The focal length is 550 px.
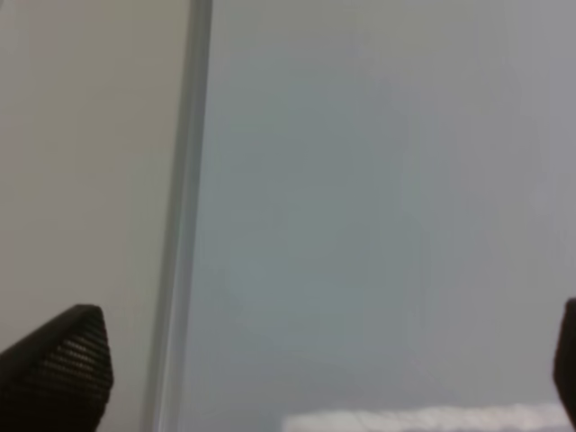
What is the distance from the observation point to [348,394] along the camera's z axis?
36.3 cm

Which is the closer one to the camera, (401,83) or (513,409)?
(513,409)

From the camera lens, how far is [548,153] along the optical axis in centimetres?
42.7

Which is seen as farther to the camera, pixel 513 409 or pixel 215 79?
pixel 215 79

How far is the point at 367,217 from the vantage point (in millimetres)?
408

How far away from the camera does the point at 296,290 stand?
0.39 m

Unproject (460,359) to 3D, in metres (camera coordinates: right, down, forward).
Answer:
(0.117, 0.099, 0.372)

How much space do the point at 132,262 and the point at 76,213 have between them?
0.173 feet

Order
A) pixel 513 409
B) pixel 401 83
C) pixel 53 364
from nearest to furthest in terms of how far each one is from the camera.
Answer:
1. pixel 53 364
2. pixel 513 409
3. pixel 401 83

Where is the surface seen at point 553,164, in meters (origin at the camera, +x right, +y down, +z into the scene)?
(0.205, -0.037, 0.425)

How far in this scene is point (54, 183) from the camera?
0.39 metres

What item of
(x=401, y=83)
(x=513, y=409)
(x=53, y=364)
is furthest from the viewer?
(x=401, y=83)

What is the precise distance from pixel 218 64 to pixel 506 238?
10.41 inches

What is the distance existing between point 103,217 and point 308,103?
0.18 m

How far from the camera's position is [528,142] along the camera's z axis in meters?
0.43

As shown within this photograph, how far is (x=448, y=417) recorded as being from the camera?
359 millimetres

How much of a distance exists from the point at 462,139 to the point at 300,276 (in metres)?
0.17

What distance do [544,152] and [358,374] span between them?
0.736ft

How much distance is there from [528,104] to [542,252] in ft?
0.40

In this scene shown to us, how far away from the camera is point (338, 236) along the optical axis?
1.320ft

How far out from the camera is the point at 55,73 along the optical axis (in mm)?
416

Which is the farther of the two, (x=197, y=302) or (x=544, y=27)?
(x=544, y=27)

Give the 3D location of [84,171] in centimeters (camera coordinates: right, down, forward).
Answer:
(-14.8, -3.0, 40.1)
